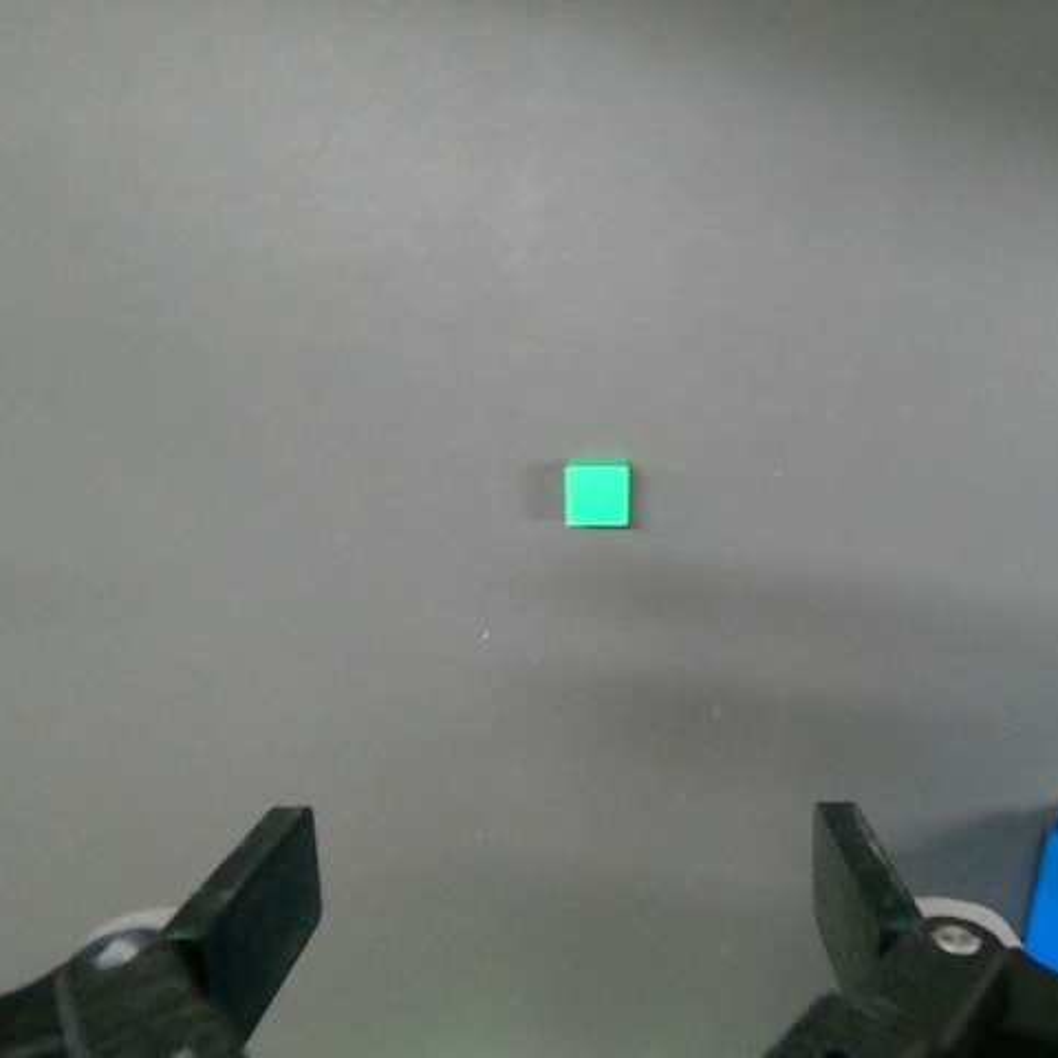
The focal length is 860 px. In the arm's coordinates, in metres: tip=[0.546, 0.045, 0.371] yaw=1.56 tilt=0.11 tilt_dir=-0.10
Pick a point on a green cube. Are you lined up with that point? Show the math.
Green cube: pixel (598, 486)
Spot straight below the gripper: (610, 524)
Gap right in the image ≈ -0.006 m
Gap up in the image ≈ 0.024 m
Image right, in the arm's axes = (cos(yaw), sin(yaw)) = (cos(1.56), sin(1.56)) = (0.011, 1.000)
Image up, in the arm's axes = (-sin(yaw), cos(yaw)) = (-1.000, 0.011)
Move = gap right * image right + gap up * image up = -0.006 * (0.011, 1.000) + 0.024 * (-1.000, 0.011) = (-0.024, -0.006) m
New position = tip + move = (0.546, 0.045) + (-0.024, -0.006) = (0.522, 0.039) m
Length of the move = sqrt((-0.024)^2 + (-0.006)^2) = 0.025 m
Lined up (within 0.02 m)? 0.025 >= 0.02, so no
